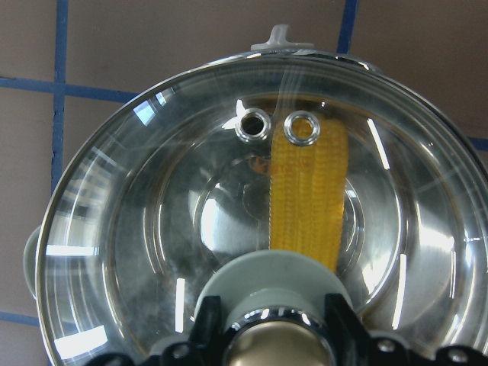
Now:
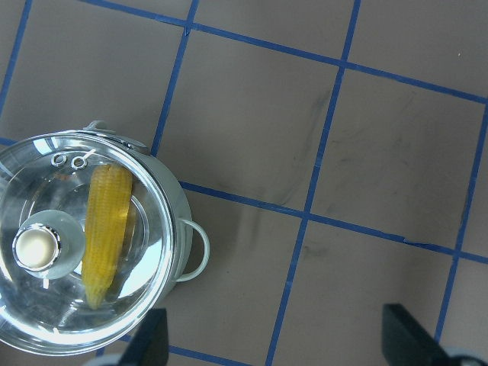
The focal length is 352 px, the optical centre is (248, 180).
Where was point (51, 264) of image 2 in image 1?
out of view
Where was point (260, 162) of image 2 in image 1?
out of view
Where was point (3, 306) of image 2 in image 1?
out of view
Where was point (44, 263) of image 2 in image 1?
out of view
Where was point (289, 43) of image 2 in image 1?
out of view
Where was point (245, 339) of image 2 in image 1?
out of view
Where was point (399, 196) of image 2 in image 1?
out of view
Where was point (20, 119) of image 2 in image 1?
[99, 49]
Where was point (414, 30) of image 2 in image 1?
out of view
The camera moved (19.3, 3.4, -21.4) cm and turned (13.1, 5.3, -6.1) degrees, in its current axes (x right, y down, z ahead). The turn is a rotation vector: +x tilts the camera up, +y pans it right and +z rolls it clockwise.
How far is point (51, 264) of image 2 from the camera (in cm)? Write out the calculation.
In image 1: out of view, so can't triangulate
Depth ≈ 33.5 cm
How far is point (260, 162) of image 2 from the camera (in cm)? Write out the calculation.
In image 1: out of view, so can't triangulate
Depth ≈ 52.9 cm
